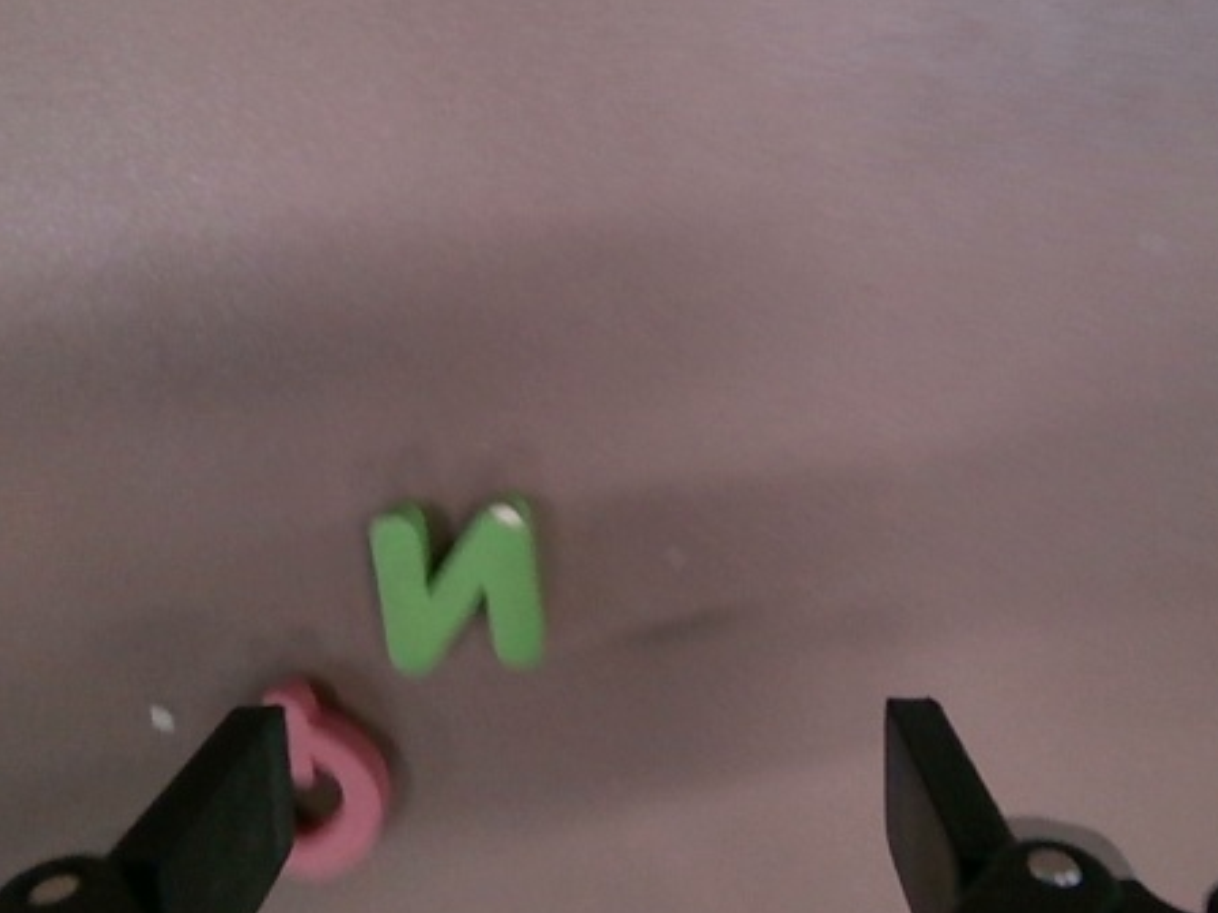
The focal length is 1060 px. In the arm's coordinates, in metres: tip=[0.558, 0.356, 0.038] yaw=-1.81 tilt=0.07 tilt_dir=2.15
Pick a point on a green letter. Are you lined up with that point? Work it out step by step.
Green letter: at (490, 569)
Going straight down, the gripper lands at: (609, 611)
Gap right in the image: about -0.022 m
Gap up in the image: about 0.012 m
Image right, in the arm's axes = (cos(yaw), sin(yaw)) = (cos(-1.81), sin(-1.81)) = (-0.237, -0.972)
Image up, in the arm's axes = (-sin(yaw), cos(yaw)) = (0.972, -0.237)
Move = gap right * image right + gap up * image up = -0.022 * (-0.237, -0.972) + 0.012 * (0.972, -0.237) = (0.017, 0.019) m
Target = tip + move = (0.558, 0.356) + (0.017, 0.019) = (0.575, 0.375) m
Length of the move = sqrt(0.017^2 + 0.019^2) = 0.025 m
Lined up (within 0.02 m)? 0.025 >= 0.02, so no
